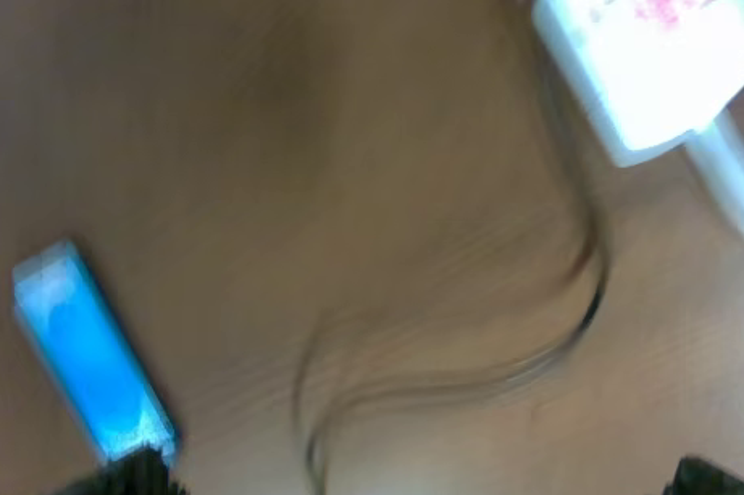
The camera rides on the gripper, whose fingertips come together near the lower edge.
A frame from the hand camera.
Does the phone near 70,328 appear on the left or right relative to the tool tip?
For the phone near 70,328, it's left.
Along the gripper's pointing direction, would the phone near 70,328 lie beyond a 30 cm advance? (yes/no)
No.
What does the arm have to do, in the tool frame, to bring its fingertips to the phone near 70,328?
You'd move 25.3 cm to the left, 11.1 cm down and 25.1 cm forward.
